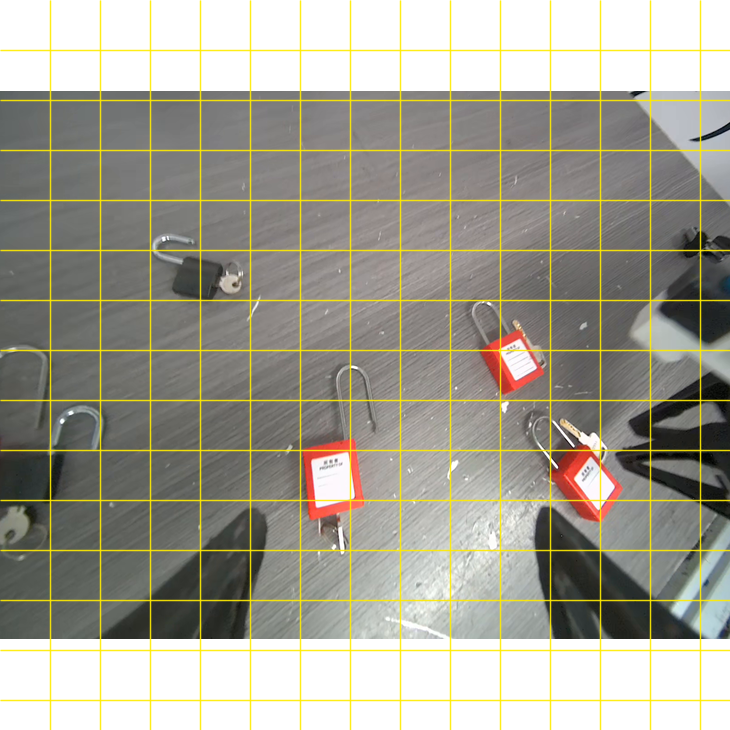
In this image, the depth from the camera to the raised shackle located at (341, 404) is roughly 0.257 metres.
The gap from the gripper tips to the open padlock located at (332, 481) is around 0.137 metres.
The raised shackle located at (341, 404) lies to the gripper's left.
